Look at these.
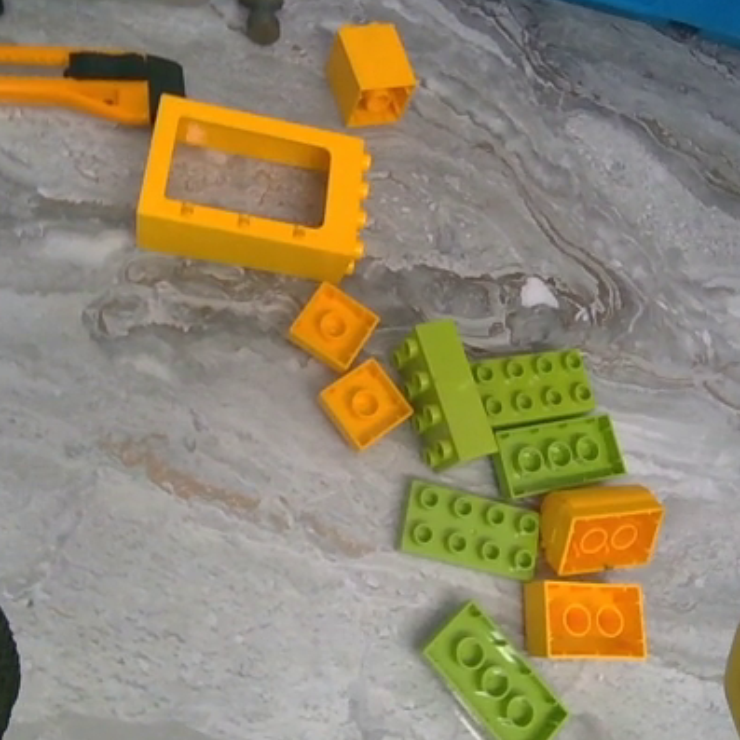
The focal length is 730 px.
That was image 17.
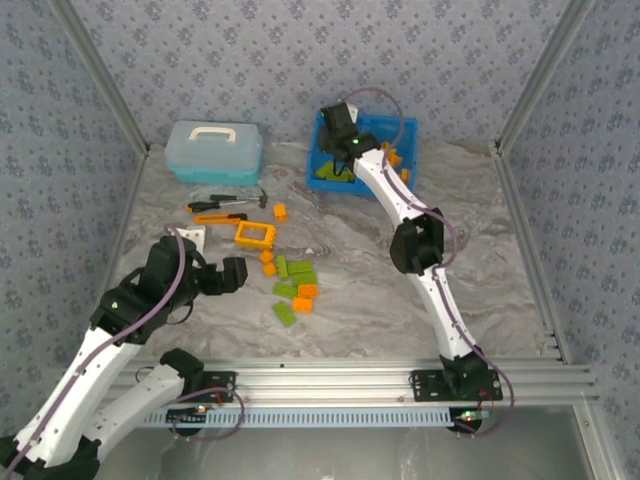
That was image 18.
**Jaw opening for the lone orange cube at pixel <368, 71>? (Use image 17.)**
4.5 cm

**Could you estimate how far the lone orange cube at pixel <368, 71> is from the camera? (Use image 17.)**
36.5 cm

